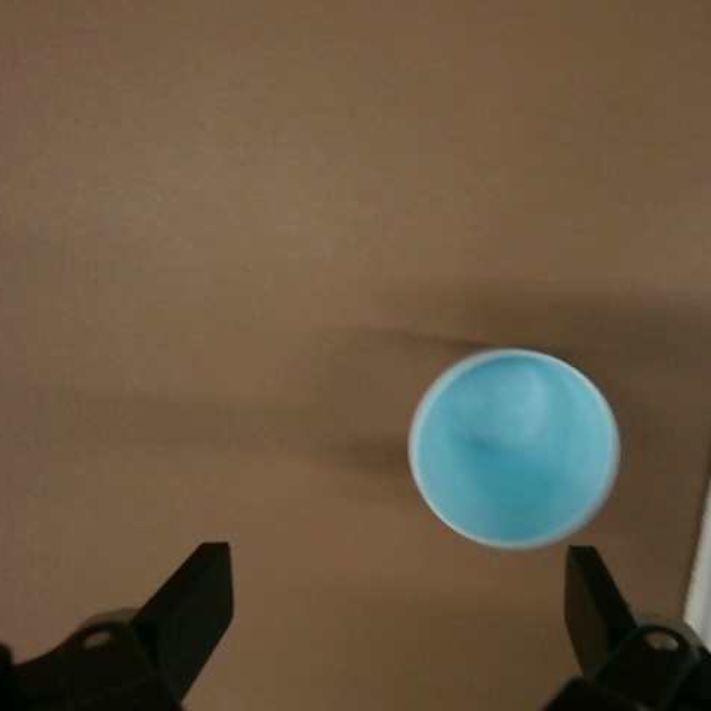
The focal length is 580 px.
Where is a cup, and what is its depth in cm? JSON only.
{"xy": [513, 433], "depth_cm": 29.5}
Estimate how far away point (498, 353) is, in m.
0.279
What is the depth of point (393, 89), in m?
0.269
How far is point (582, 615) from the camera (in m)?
0.132
